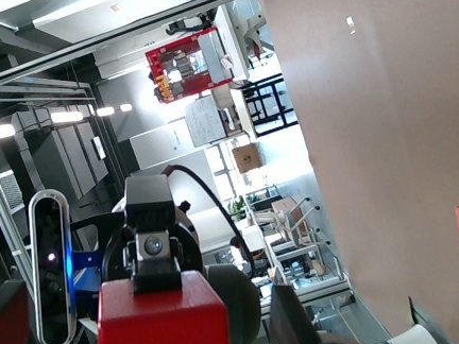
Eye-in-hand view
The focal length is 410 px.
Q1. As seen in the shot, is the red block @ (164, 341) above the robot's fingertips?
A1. no

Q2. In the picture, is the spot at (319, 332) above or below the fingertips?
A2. below

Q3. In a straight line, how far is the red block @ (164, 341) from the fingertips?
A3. 33 mm

